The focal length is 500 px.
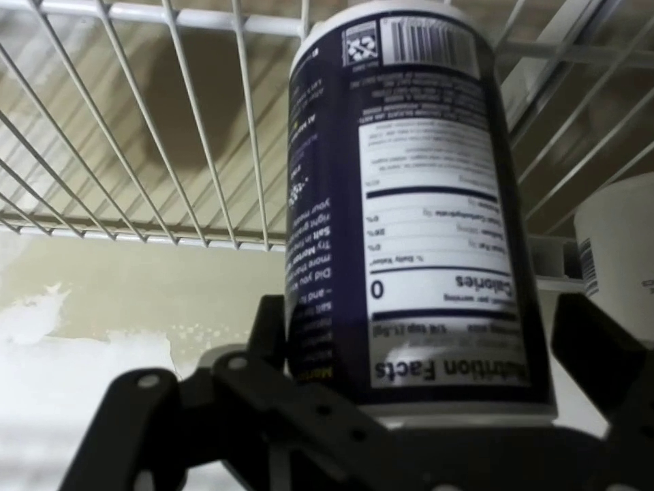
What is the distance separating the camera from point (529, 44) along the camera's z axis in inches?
7.62

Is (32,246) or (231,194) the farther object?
(32,246)

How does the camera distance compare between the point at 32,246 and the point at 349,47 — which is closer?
the point at 349,47

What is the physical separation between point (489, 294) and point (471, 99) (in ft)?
0.193

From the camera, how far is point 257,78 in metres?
0.219

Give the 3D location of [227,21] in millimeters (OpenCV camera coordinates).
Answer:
(-37, -83, 187)

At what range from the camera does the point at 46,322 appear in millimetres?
406

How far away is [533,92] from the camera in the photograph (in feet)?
0.714

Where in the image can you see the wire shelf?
(197, 19)

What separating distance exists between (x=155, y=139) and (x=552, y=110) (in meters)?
0.196

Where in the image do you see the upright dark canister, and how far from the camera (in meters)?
[401, 218], 0.131 meters

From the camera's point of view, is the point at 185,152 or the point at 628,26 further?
the point at 185,152

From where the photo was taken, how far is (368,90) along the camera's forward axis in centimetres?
14.4

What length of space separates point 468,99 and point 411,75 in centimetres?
1.8

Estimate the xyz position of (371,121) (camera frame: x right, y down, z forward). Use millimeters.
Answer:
(13, -35, 141)

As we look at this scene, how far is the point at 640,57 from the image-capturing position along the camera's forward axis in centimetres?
19.6

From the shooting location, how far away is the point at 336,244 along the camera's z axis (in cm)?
13.4

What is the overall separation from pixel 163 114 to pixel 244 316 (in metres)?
0.206

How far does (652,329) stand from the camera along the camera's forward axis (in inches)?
9.64
